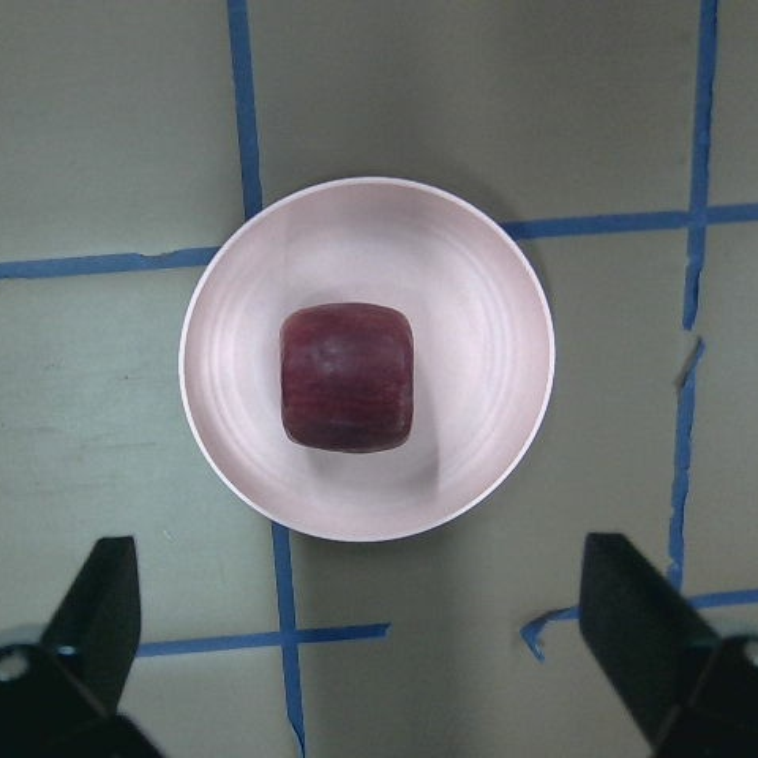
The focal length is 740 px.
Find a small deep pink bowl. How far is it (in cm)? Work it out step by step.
Position in the image: (395, 243)
Edge pixels: (180, 359), (553, 359)
Span in pixels = 553 − 180 = 373 px
Actual span ≈ 19.4 cm
Depth = focal length × actual span ÷ span in pixels = 740 × 19.4 ÷ 373 = 38.5 cm
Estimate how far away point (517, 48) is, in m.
0.372
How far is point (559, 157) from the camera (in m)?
0.386
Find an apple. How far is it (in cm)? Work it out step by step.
Position in the image: (346, 351)
Edge pixels: (346, 302), (346, 450)
Span in pixels = 450 − 302 = 148 px
Actual span ≈ 7.0 cm
Depth = focal length × actual span ÷ span in pixels = 740 × 7.0 ÷ 148 = 35.0 cm
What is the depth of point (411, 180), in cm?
38.6
